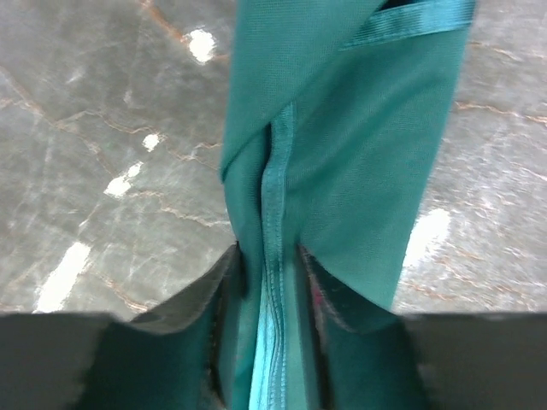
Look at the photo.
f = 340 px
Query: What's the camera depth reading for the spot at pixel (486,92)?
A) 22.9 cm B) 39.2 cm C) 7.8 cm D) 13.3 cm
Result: D
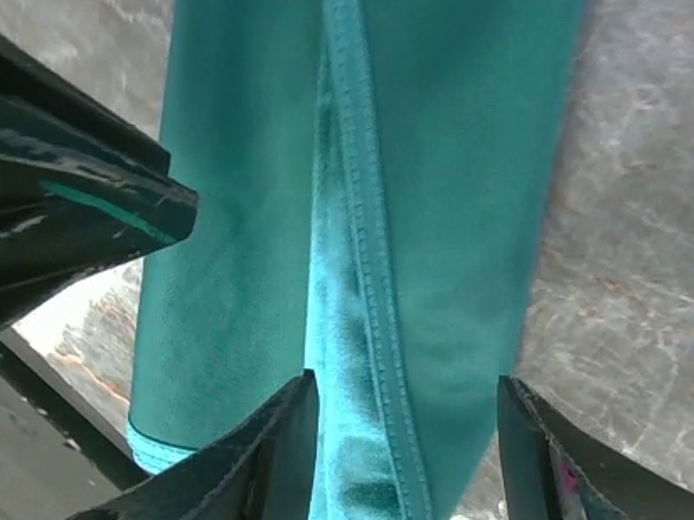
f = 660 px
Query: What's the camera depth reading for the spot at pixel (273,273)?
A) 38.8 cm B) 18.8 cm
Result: B
